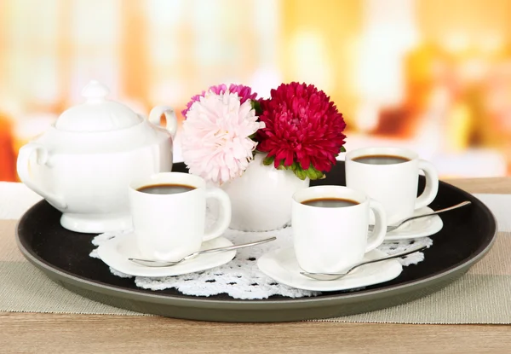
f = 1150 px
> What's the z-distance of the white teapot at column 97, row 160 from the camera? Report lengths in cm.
102 cm
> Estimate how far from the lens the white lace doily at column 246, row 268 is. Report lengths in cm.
94 cm
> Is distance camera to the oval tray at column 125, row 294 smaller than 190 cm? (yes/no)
yes
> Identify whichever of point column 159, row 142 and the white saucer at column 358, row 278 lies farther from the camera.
point column 159, row 142
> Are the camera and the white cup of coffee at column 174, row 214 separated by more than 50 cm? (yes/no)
yes
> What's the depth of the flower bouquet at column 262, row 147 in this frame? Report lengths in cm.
100 cm
